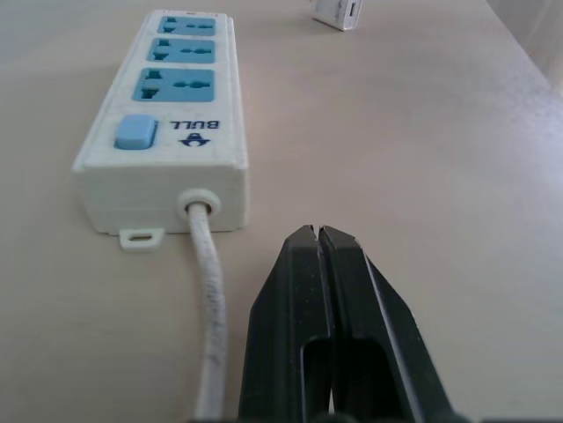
Operator: Does the camera see the spot at pixel (437, 89) at a greater distance than the spot at pixel (107, 329)? Format: JSON
Robot: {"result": true}
Operator: The spot at pixel (501, 196) farther than the spot at pixel (197, 144) by (centimeters)? Format: JSON
Robot: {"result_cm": 5.5}
Operator: Give me the depth of the spot at pixel (171, 122). Give it in centimeters. Format: JSON
Robot: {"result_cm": 12.7}
Operator: Where along the depth axis is the spot at pixel (517, 48), counting from the camera (centimeters)? Format: JSON
Robot: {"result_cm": 35.2}
Operator: So how far away from us is the spot at pixel (145, 321) in this picture (centimeters)? Format: JSON
Robot: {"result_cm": 10.6}
Operator: Distance, the spot at pixel (197, 144) to the spot at pixel (517, 48) (centimeters)? Format: JSON
Robot: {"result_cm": 38.7}
Operator: How far do you reckon the spot at pixel (145, 321) is from the spot at pixel (501, 196) (centimeters)? Format: JSON
Robot: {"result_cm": 17.3}
